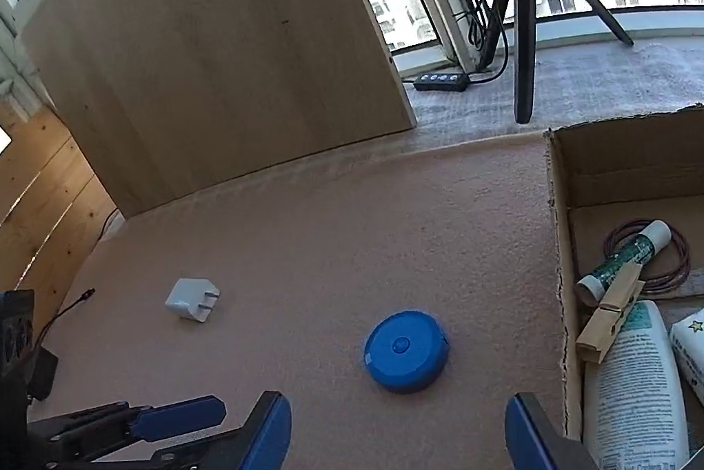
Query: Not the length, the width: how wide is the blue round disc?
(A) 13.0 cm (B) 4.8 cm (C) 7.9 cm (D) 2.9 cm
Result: (B)
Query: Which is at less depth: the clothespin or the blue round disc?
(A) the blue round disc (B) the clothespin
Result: (B)
